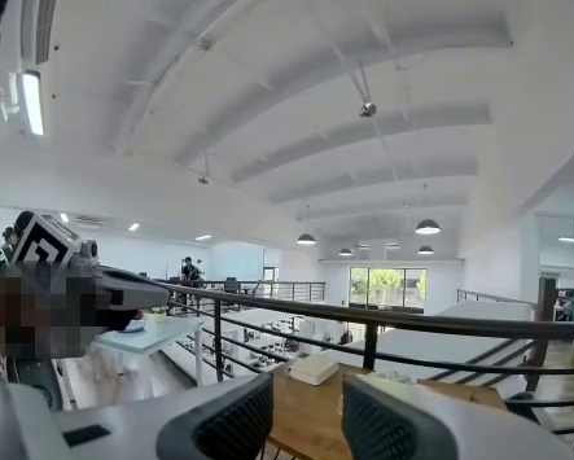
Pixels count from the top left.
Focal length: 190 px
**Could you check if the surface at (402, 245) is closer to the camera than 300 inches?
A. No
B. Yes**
B

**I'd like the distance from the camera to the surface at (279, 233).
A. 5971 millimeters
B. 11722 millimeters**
A

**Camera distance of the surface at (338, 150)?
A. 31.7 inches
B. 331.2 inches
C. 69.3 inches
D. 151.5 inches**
D

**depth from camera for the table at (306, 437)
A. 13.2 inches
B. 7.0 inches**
A

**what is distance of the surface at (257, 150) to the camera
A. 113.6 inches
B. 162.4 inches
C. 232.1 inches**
B

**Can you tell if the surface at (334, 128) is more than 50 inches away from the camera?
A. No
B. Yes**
B

